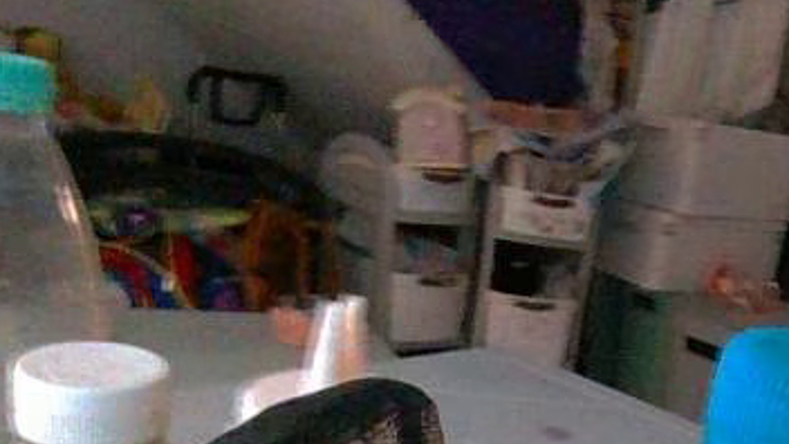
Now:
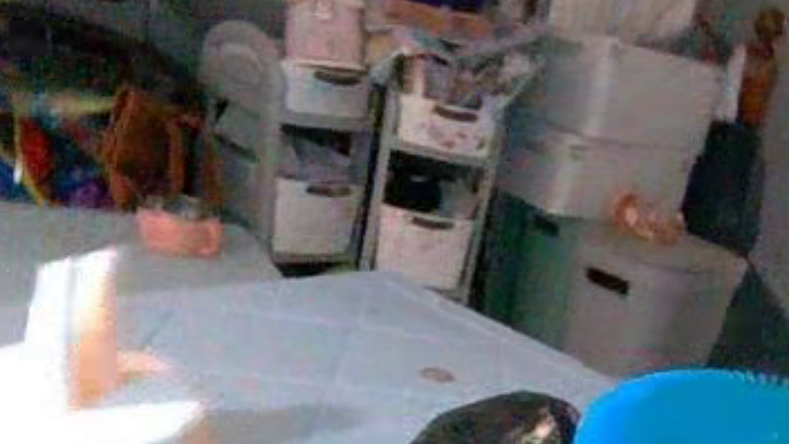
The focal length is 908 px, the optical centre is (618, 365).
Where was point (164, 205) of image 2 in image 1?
[295, 303]
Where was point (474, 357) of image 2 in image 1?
[591, 417]
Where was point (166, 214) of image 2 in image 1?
[297, 311]
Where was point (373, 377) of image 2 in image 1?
[500, 438]
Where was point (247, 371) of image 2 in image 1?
hidden
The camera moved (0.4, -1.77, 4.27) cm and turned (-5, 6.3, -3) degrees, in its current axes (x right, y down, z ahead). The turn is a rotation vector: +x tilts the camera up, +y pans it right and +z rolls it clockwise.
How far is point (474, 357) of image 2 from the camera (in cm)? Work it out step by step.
In image 1: (591, 417)
Lens distortion: small
Corrected for the turn = (591, 417) rotated by (5, -6.3, 3) degrees = (490, 334)
Shift in y = 334 - 357 = -23 px
Pixels from centre = 334 - 365 = -31 px
Depth = (focal length * move down - pixels from centre * move ahead) / shift = (908 * (-1.77) - (-31) * 4.27) / (-23) = (-1607.16 - (-132.37)) / (-23) = -1474.79 / (-23) = 64.1 cm
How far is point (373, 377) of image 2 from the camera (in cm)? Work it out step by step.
In image 1: (500, 438)
Lens distortion: small
Corrected for the turn = (500, 438) rotated by (5, -6.3, 3) degrees = (395, 350)
Shift in y = 350 - 377 = -27 px
Pixels from centre = 350 - 365 = -15 px
Depth = (focal length * move down - pixels from centre * move ahead) / shift = (908 * (-1.77) - (-15) * 4.27) / (-27) = (-1607.16 - (-64.05)) / (-27) = -1543.11 / (-27) = 57.2 cm
